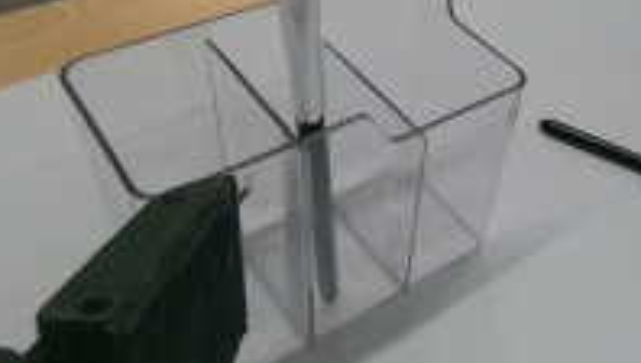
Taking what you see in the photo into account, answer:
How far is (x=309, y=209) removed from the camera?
0.199m

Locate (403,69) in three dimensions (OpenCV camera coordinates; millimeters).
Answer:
(32, -42, 265)

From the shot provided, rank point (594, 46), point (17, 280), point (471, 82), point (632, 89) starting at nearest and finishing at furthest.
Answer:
point (471, 82) < point (17, 280) < point (632, 89) < point (594, 46)

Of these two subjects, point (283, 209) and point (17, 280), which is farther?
point (17, 280)

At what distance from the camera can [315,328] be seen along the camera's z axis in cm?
24.8

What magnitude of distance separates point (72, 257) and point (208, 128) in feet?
0.292

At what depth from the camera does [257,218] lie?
191 millimetres

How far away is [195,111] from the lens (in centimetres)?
22.8

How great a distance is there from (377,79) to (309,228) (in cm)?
8.1

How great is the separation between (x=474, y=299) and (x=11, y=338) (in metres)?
0.165

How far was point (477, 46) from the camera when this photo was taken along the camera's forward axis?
23.5 cm

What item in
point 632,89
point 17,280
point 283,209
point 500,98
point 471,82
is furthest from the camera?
point 632,89

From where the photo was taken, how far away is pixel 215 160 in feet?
0.785

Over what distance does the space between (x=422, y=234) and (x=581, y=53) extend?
0.629 ft

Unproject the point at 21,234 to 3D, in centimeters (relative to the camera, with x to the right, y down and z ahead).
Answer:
(-11.5, 2.1, 29.0)

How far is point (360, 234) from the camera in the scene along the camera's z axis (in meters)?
0.224

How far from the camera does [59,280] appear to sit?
27.6 cm

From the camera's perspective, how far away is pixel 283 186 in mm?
188

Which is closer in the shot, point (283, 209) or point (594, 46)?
point (283, 209)

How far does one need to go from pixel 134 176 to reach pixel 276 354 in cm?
7.7

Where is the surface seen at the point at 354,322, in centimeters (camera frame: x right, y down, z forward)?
(1.3, 5.2, 26.0)
